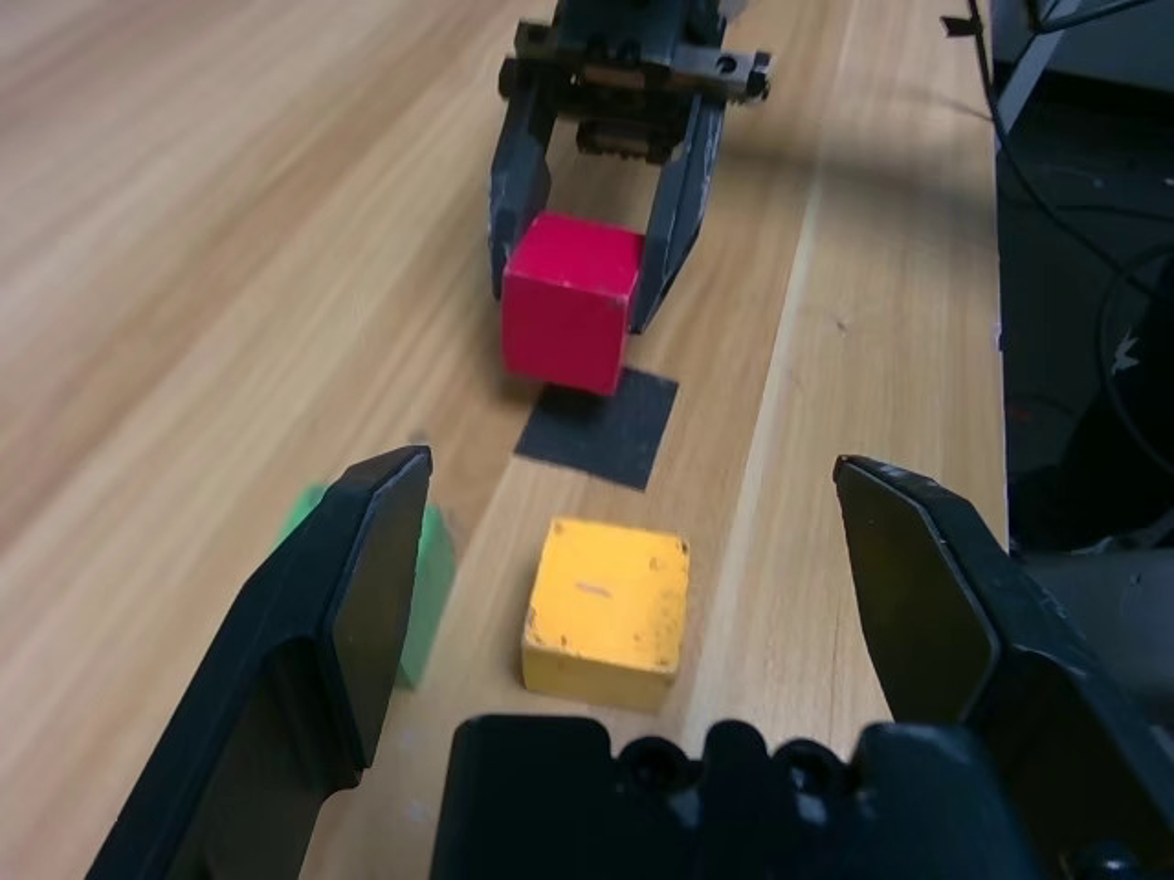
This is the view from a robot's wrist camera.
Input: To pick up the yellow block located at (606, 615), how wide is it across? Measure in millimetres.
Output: roughly 40 millimetres
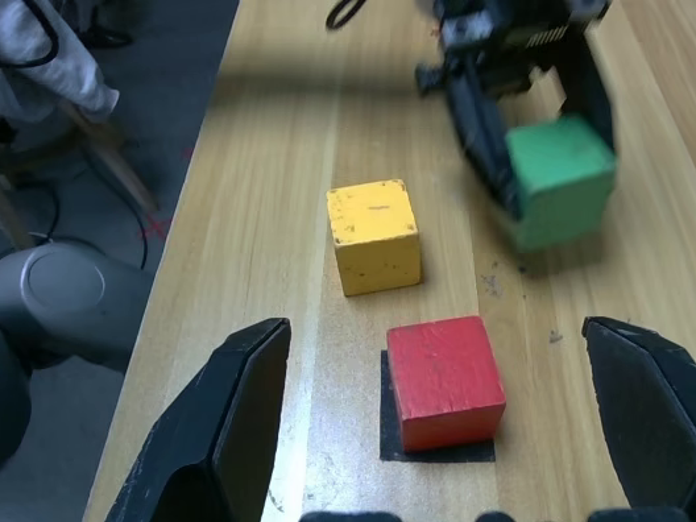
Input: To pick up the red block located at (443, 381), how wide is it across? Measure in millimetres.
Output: roughly 40 millimetres
